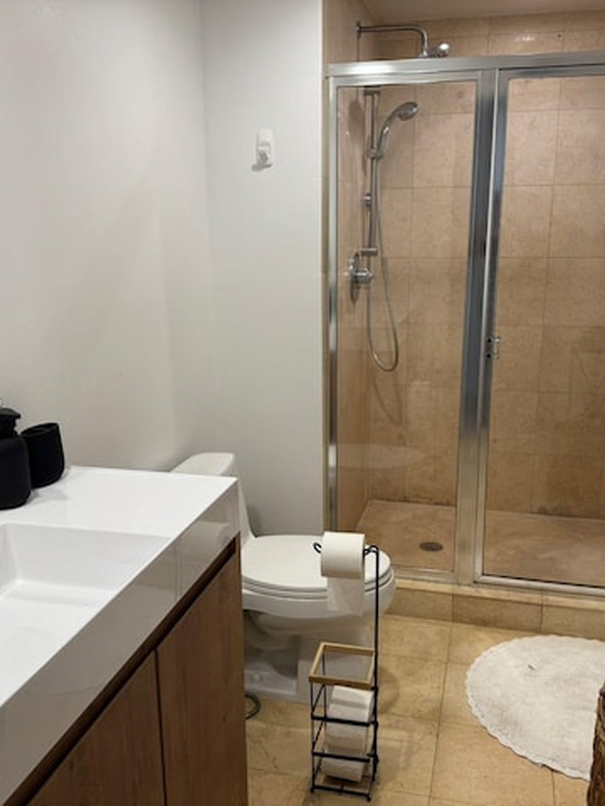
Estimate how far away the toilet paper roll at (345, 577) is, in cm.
210.4
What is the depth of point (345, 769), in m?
2.133
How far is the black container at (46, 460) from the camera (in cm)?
166.9
